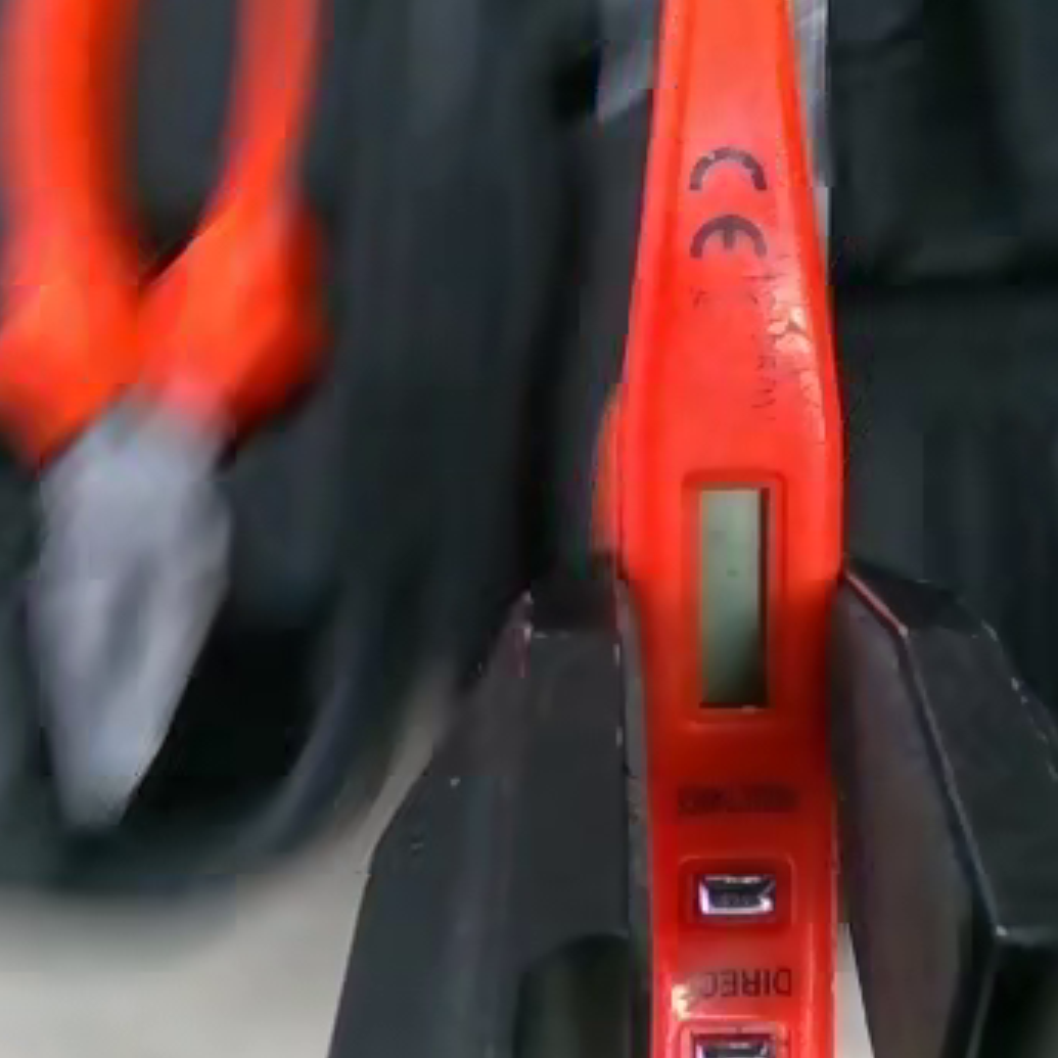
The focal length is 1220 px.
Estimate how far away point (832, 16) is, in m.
0.16
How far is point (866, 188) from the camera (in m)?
0.16
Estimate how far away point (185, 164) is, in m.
0.17
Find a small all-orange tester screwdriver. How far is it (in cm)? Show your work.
Location: (716, 532)
Edges: (608, 463), (841, 463)
Apparent span = 841 - 608 = 233 px
Physical span ≈ 1.7 cm
Depth = focal length × physical span / apparent span = 1220 × 1.7 / 233 = 8.9 cm
